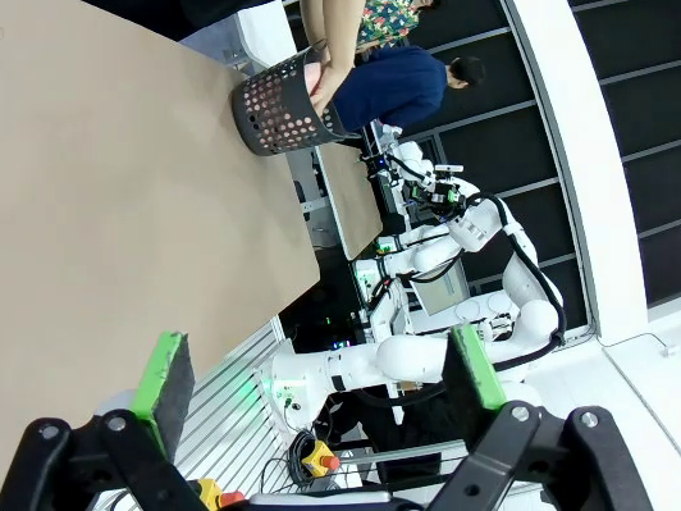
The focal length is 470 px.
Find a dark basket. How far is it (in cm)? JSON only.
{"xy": [278, 121], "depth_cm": 100.8}
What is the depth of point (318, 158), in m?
2.165
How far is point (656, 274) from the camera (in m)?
4.071
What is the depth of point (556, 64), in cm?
411.5
